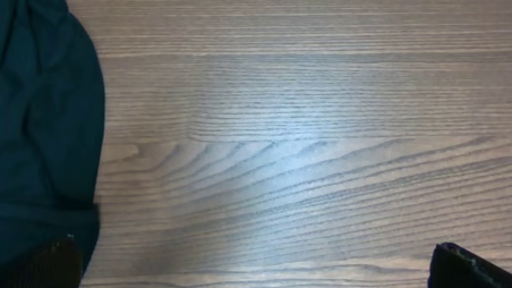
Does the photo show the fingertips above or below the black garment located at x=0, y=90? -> Below
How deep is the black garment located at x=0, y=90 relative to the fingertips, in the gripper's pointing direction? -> 22.6 cm
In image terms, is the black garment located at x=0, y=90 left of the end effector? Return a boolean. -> True
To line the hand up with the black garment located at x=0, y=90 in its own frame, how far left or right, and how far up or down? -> Left 22.3 cm, down 4.0 cm
